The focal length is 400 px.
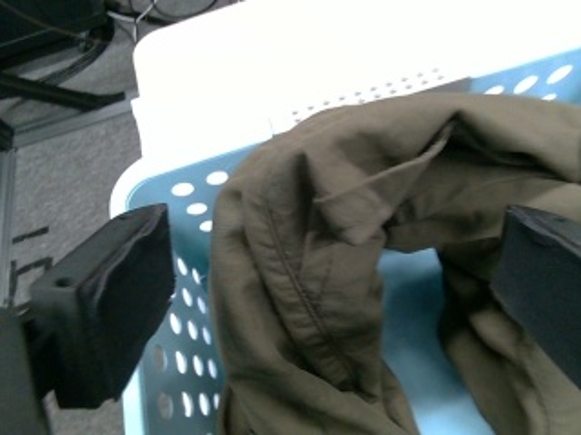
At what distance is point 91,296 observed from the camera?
6.5 cm

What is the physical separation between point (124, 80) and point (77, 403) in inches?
52.31

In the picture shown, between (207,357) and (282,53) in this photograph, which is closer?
(207,357)

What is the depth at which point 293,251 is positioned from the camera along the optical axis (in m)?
0.10

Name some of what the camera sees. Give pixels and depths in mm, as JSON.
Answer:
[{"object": "basket wall", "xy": [184, 299], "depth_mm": 173}, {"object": "cloth", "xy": [356, 182], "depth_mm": 81}]

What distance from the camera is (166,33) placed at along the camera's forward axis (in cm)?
34.3

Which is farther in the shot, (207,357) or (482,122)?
(207,357)

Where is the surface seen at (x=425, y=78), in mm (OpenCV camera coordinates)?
(53, -55, 153)

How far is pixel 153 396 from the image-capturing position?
0.12m

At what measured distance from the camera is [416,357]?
0.18m

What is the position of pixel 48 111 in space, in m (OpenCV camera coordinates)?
(-0.737, -0.324, 1.220)

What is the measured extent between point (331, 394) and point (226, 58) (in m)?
0.27

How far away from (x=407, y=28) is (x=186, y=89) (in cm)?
16.9

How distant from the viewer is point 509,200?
10.8 centimetres

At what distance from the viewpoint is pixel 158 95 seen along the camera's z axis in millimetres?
301

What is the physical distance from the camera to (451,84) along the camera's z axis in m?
0.15

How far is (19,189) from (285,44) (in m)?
1.10

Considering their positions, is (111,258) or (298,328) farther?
(298,328)
